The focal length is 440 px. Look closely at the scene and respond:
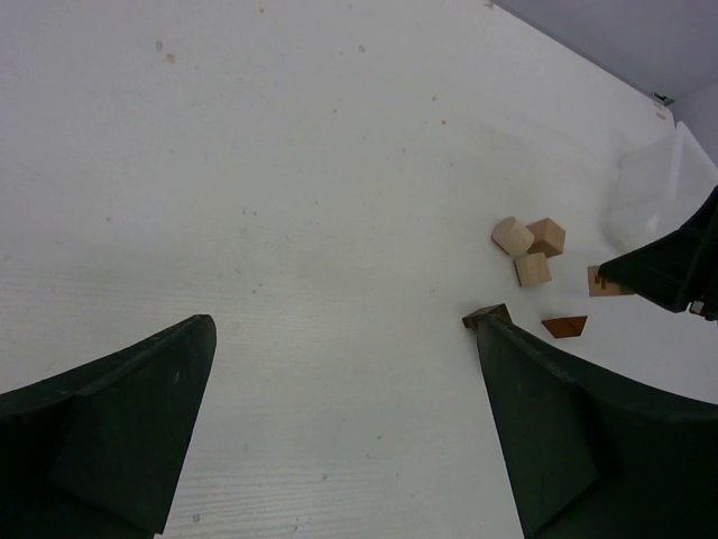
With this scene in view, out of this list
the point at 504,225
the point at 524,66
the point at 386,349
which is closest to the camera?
the point at 386,349

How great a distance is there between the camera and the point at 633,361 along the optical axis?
0.529 m

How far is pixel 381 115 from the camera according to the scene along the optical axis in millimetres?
407

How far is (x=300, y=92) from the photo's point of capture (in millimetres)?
366

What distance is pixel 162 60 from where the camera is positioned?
31.2 centimetres

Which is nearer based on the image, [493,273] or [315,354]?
[315,354]

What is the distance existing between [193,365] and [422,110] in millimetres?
373

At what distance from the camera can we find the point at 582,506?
2.95 inches

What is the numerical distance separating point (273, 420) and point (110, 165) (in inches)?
7.77

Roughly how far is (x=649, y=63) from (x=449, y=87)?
431mm

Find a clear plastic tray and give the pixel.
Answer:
(649, 193)

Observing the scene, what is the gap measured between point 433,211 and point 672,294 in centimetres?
21.4

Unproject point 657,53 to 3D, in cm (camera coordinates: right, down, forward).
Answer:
(44.4, -33.4, 65.7)

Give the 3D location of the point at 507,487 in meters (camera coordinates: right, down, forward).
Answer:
(0.125, 0.189, 0.382)

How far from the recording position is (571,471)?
0.259 feet

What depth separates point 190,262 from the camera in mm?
290

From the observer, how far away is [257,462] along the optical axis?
0.927 feet

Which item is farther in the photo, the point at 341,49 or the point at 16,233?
the point at 341,49
